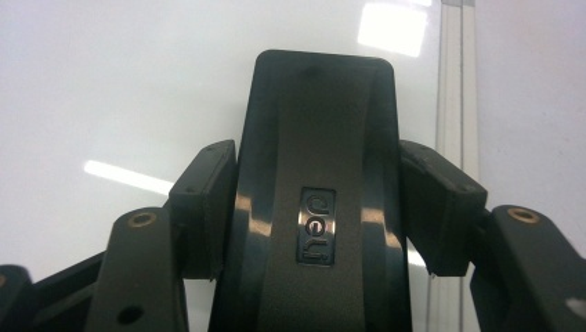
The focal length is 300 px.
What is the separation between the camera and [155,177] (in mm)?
126

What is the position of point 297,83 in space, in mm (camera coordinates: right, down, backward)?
(2, -27, -100)

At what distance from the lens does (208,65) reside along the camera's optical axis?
151 mm

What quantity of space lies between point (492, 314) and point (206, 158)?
0.079 meters

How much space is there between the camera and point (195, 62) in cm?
15.1

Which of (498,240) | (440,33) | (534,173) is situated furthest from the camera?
(440,33)

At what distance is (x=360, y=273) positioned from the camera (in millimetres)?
74

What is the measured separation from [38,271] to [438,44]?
20.2 cm

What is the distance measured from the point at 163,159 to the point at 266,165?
63mm

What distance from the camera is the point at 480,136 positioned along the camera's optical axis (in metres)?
0.142

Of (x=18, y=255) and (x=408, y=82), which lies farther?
(x=408, y=82)

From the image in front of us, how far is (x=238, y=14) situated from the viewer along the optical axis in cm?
16.6

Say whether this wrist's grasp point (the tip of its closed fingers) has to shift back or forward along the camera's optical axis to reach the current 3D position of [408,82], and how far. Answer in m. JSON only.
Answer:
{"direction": "forward", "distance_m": 0.035}

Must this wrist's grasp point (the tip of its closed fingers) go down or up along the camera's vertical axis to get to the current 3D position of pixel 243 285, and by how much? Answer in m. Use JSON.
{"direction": "down", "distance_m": 0.023}

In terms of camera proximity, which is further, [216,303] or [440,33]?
[440,33]

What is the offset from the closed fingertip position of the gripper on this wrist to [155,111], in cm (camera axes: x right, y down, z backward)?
(-7.2, -3.2, -2.7)

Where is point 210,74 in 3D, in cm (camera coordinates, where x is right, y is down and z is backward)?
(-4.1, -4.6, -14.9)

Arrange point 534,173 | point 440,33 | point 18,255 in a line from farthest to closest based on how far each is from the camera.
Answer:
1. point 440,33
2. point 534,173
3. point 18,255

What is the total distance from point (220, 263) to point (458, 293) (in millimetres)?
81

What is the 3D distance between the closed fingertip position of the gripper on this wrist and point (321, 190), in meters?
0.029

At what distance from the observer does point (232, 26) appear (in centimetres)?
16.2

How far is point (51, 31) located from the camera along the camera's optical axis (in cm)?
15.7

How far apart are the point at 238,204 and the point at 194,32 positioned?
0.119 m

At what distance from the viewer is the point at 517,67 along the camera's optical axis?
16.2cm

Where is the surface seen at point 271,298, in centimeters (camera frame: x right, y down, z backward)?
(-0.5, 3.2, -7.2)
